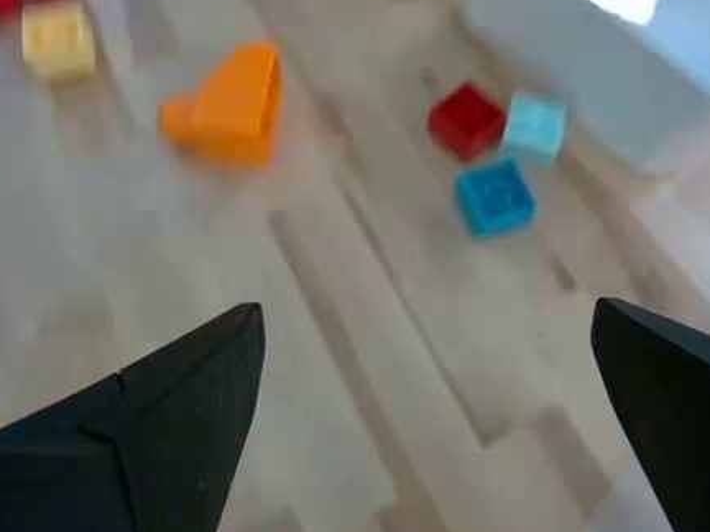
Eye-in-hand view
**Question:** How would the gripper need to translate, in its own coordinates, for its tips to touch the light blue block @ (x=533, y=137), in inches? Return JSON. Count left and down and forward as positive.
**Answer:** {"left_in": -2.7, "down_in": -0.2, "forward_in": 8.0}

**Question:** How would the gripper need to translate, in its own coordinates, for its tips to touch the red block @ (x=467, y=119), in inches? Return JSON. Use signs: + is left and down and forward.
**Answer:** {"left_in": -1.3, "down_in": -0.6, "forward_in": 8.1}

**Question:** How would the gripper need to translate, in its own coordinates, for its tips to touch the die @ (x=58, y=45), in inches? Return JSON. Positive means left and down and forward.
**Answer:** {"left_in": 7.9, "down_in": -2.1, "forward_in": 8.9}

